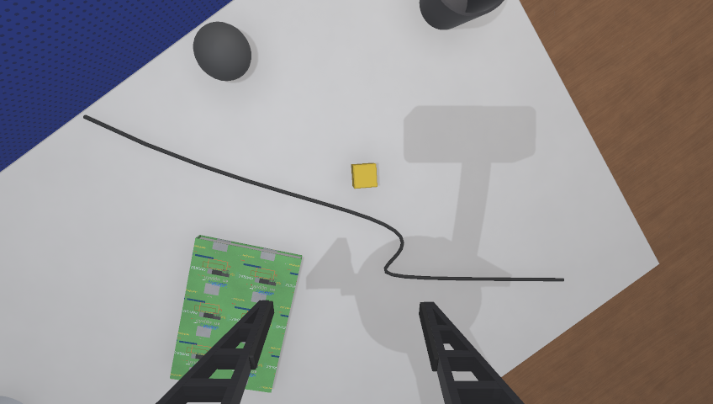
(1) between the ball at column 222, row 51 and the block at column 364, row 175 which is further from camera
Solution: The block.
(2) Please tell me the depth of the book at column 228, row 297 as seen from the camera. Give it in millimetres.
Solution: About 404 millimetres.
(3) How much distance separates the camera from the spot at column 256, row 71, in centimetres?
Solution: About 38.0 centimetres.
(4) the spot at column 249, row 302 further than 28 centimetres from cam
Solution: Yes.
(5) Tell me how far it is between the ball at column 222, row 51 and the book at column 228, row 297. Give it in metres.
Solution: About 0.277 metres.
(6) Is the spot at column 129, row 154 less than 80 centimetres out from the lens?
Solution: Yes.
